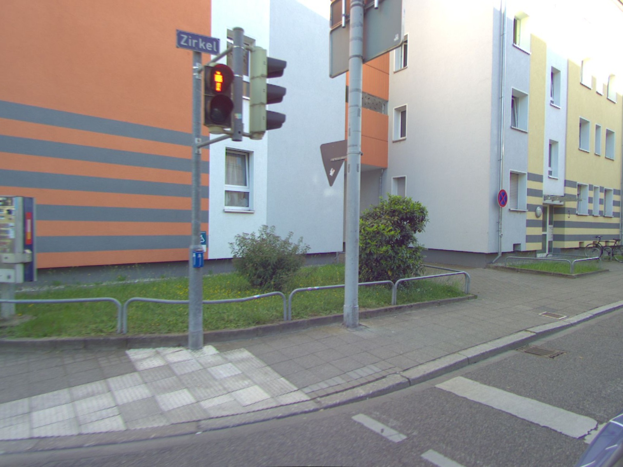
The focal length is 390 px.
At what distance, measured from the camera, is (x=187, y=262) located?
357 inches

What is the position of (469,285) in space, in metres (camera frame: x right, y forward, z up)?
(3.75, 9.21, -1.19)

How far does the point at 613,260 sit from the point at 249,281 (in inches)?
622

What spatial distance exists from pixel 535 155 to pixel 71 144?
47.9ft

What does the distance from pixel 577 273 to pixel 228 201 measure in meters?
10.0

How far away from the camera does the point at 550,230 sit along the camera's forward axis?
16.1 m

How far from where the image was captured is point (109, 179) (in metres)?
7.75

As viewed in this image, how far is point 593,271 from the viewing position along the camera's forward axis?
38.5 feet

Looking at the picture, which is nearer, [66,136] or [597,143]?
[66,136]

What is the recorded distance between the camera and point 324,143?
21.2 feet

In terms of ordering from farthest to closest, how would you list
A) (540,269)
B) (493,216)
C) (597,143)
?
(597,143)
(493,216)
(540,269)

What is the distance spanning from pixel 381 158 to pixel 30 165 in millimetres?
12068

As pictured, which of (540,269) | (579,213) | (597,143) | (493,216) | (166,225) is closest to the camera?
(166,225)

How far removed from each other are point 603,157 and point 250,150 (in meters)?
17.3

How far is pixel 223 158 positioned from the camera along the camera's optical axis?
9.40 m

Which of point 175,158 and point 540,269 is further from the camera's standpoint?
point 540,269

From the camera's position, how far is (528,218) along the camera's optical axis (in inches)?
554

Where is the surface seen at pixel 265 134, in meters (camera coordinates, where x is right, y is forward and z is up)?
(-0.48, 4.00, 0.99)

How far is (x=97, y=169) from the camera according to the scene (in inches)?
300

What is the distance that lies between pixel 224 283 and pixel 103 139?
12.0ft

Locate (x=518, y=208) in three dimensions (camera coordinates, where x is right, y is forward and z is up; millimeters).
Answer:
(7262, 13594, 868)

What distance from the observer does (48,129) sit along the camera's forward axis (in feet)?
23.2
